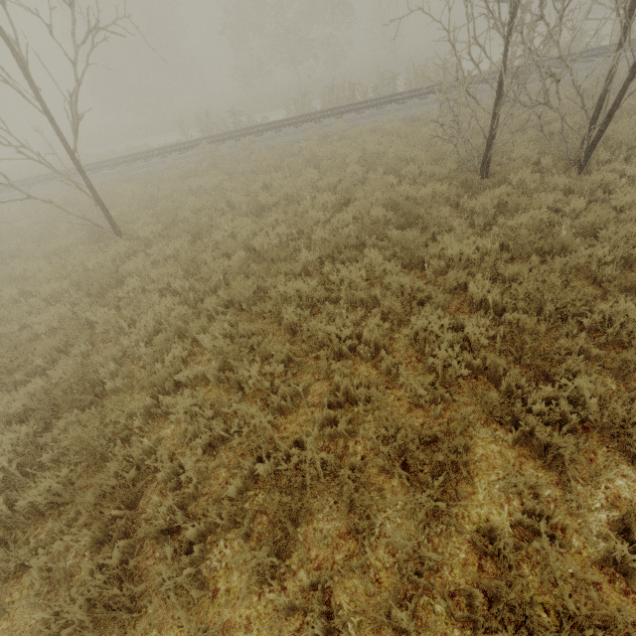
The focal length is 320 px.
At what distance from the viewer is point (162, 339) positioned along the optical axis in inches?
206

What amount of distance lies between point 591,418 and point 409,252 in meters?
3.60

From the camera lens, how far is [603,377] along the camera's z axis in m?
3.69

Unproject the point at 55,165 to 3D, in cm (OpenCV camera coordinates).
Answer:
(-1933, -1122, 2339)

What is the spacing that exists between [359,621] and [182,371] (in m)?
3.43

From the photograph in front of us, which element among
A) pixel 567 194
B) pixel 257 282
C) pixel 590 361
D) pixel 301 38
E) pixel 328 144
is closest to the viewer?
pixel 590 361

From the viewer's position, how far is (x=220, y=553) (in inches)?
122

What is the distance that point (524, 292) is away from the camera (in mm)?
4438

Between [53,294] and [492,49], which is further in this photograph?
[492,49]

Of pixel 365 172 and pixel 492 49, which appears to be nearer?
pixel 365 172

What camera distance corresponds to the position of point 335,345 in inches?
181

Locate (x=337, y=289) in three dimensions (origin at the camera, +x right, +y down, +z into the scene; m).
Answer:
(0.36, -0.53, 5.93)

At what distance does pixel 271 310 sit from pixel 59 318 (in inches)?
182

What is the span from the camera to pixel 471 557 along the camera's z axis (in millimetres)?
2709

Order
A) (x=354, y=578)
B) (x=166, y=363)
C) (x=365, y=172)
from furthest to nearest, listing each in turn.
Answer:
(x=365, y=172), (x=166, y=363), (x=354, y=578)

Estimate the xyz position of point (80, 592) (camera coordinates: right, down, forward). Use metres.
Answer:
(-1.87, 2.17, 2.51)

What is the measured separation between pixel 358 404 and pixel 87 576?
2.97 meters

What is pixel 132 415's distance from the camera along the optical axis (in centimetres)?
445

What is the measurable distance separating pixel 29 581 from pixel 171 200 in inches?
440

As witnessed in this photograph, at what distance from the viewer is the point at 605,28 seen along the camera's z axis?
28.2m

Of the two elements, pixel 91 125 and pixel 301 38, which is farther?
pixel 91 125

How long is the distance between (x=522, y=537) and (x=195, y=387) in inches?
166

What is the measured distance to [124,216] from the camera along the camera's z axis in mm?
10211
